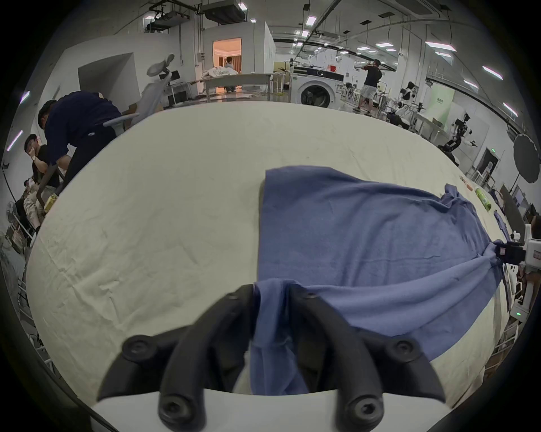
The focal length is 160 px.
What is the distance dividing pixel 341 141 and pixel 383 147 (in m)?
0.162

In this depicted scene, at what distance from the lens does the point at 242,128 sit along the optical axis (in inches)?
15.71

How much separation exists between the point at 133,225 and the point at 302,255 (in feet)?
0.783

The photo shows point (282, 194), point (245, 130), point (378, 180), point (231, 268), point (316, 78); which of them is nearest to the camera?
point (231, 268)

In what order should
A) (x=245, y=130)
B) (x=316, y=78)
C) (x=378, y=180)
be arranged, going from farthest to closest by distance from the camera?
(x=316, y=78)
(x=245, y=130)
(x=378, y=180)

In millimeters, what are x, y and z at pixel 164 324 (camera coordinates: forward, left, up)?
(108, 102, -105)

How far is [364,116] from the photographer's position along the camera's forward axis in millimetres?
708

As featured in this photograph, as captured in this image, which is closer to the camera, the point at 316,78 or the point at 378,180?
the point at 378,180

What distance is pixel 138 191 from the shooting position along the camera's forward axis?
8.85 inches

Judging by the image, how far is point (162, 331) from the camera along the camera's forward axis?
0.103 meters

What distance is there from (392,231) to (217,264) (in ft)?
0.768

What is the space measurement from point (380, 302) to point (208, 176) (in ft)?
0.939

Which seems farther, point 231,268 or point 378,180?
point 378,180

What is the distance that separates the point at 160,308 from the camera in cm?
11.8

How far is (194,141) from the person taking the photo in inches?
13.71

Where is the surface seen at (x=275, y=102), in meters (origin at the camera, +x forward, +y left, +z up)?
(0.696, -0.025, 0.594)

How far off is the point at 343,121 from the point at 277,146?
1.330 feet

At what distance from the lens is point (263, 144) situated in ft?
1.080

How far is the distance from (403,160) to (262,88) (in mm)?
6517

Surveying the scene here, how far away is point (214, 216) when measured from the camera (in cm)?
19.5

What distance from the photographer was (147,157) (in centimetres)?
30.7

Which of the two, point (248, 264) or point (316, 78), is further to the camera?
point (316, 78)

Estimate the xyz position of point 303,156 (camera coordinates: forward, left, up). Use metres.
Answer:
(0.299, -0.066, 0.119)
